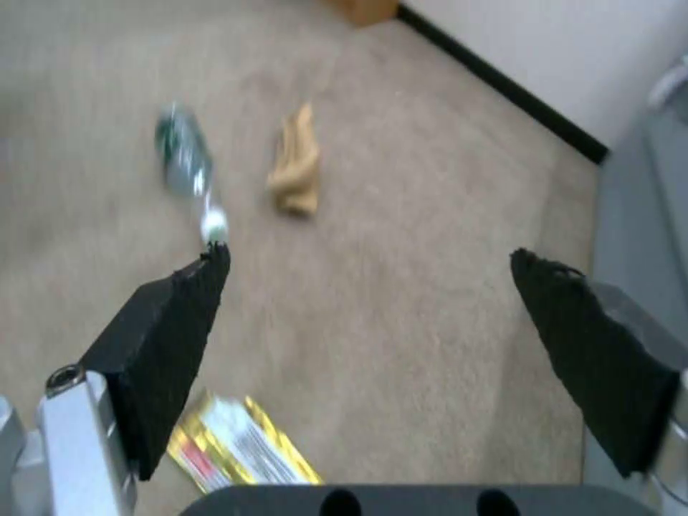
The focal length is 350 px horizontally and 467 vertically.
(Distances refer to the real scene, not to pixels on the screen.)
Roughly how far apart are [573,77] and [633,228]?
68.7 centimetres

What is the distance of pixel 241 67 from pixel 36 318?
52.9 centimetres

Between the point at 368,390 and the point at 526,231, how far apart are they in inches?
20.29

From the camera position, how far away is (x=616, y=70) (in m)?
1.041

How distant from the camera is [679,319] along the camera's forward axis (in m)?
0.367

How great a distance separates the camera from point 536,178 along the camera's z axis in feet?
2.994

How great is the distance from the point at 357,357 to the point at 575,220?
71.4 cm

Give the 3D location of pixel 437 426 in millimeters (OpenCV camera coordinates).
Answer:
(108, 146, 407)

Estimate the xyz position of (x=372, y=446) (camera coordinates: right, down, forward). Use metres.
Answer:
(0.029, 0.148, 0.367)

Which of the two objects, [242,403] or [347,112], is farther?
[347,112]

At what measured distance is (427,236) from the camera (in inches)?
23.88

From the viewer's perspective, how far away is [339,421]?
0.371 metres

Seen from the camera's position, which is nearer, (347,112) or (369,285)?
(369,285)

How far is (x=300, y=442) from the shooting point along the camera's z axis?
1.135ft

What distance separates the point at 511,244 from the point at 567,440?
309 mm

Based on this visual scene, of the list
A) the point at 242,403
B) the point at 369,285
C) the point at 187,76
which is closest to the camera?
the point at 242,403

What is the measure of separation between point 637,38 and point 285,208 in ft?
3.681

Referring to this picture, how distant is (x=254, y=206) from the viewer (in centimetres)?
50.9

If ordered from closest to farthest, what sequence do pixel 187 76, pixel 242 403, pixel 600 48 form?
pixel 242 403 < pixel 187 76 < pixel 600 48

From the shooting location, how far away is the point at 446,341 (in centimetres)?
48.4

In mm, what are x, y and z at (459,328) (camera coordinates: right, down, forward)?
(166, 75, 506)

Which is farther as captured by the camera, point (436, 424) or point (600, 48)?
point (600, 48)

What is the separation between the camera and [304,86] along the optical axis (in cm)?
76.8
